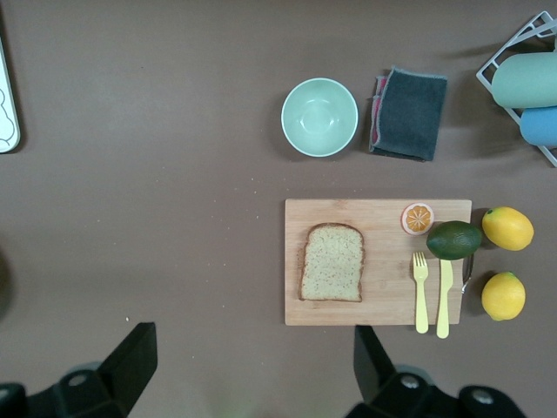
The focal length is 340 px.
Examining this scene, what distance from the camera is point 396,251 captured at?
60.2 centimetres

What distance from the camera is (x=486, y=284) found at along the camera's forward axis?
1.990 ft

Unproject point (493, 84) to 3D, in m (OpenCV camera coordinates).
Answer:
(0.323, -0.190, 0.505)

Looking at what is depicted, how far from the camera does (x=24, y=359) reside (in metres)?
0.662

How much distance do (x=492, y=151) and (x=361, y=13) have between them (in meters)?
0.325

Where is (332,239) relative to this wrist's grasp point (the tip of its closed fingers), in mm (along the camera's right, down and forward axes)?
(101, -9, 418)

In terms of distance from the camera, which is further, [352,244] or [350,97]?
[352,244]

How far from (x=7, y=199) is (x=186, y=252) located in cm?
33.8

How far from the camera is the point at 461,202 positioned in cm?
58.5

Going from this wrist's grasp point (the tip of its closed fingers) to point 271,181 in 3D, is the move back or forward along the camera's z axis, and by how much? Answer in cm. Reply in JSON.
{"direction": "forward", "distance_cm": 43.2}

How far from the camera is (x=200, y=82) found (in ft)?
1.859

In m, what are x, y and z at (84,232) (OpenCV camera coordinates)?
(-0.360, 0.040, 0.616)

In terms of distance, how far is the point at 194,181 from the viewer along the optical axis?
23.51 inches

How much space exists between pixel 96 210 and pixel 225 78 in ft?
1.087

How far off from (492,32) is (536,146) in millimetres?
208

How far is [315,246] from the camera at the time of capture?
585 mm

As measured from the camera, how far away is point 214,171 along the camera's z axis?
594 mm

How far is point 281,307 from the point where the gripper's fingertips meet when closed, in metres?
0.492

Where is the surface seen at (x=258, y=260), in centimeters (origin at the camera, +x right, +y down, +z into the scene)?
(-4.0, 9.3, 62.3)

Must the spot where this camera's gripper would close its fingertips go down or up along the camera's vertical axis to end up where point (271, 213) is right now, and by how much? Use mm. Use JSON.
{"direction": "up", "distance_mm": 54}

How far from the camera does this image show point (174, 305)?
0.640 metres

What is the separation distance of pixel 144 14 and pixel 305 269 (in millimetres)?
505

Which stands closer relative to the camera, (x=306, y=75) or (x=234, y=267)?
(x=306, y=75)

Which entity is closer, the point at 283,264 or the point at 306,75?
the point at 306,75

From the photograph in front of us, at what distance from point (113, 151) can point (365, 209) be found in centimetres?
45.3
